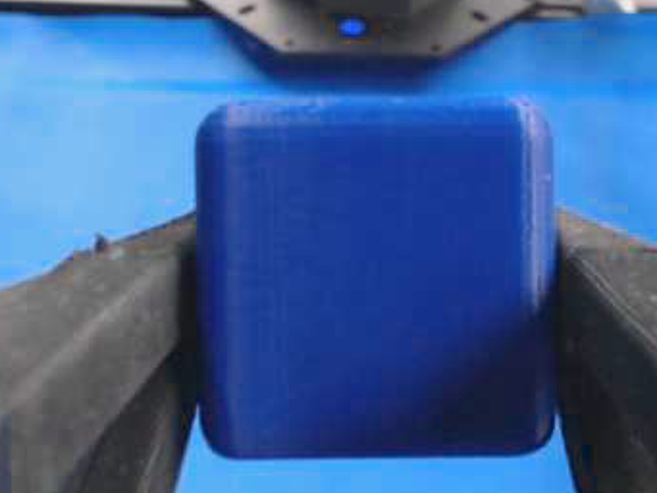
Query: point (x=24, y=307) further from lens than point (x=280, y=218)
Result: nope
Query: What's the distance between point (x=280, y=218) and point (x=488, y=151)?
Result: 1.0 inches
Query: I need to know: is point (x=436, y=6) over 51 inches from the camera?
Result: nope
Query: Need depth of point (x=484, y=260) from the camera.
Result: 5.6 inches
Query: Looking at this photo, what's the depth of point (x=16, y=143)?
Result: 25.0 inches
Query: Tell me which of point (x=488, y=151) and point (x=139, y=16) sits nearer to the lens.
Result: point (x=488, y=151)
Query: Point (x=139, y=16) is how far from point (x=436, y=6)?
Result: 6.6 inches
